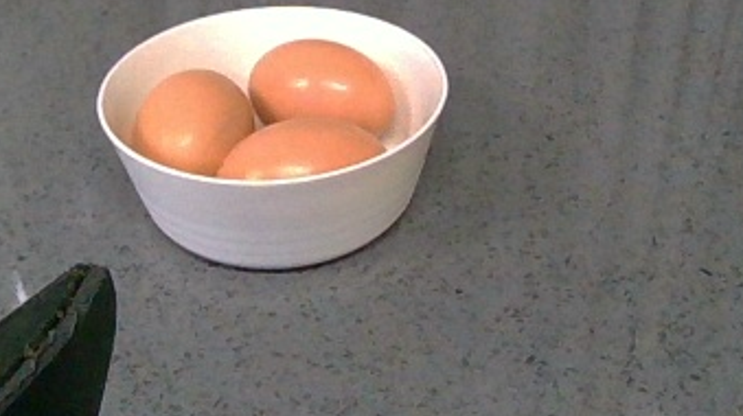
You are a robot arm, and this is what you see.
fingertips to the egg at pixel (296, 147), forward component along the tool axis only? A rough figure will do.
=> 15 centimetres.
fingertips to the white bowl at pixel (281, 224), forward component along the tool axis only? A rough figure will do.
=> 13 centimetres.
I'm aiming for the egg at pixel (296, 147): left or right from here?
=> Left.
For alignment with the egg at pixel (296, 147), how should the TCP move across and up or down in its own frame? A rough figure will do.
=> Left: 4 centimetres; down: 8 centimetres.
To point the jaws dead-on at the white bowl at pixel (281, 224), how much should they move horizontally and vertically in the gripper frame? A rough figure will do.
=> Left: 4 centimetres; down: 9 centimetres.
